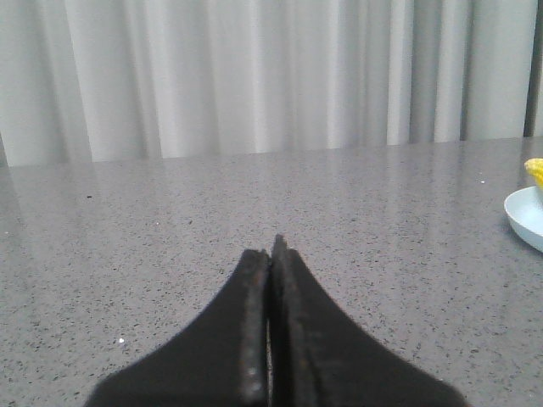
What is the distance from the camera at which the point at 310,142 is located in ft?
2.540

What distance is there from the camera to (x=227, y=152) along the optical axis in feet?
2.554

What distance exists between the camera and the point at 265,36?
0.701 meters

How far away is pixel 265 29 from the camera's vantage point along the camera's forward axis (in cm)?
69.8

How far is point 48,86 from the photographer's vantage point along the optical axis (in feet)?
2.419

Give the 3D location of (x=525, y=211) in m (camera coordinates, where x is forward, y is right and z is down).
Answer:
(0.407, 0.246, 0.026)

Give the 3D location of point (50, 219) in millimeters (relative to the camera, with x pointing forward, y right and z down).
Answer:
(499, -264, 41)

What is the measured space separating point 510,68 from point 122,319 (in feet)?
2.420

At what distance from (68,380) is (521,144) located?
72.8cm

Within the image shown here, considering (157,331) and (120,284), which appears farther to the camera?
(120,284)

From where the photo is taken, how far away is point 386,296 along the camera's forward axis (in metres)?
0.302

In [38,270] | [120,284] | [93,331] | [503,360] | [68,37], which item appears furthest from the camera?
[68,37]

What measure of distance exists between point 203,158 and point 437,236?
0.466 metres

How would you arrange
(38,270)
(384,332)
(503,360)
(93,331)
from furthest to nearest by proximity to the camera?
1. (38,270)
2. (93,331)
3. (384,332)
4. (503,360)

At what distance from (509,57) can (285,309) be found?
2.600 ft

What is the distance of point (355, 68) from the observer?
732 millimetres

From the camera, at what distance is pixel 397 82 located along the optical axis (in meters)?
0.731

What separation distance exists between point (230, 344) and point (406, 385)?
0.092 ft

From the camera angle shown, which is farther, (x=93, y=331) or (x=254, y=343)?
(x=93, y=331)

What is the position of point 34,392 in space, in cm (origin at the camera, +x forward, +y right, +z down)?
(23.5, -13.3, 11.6)

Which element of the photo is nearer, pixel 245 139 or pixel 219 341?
pixel 219 341

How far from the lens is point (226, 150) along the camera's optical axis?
0.778m

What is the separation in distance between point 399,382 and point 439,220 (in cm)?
39.4
